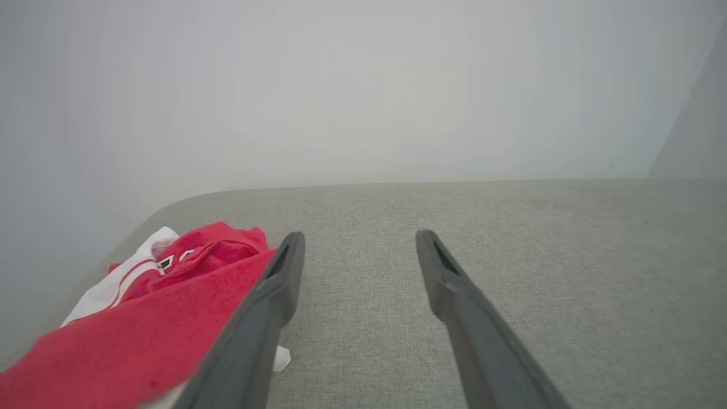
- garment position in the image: (142, 329)
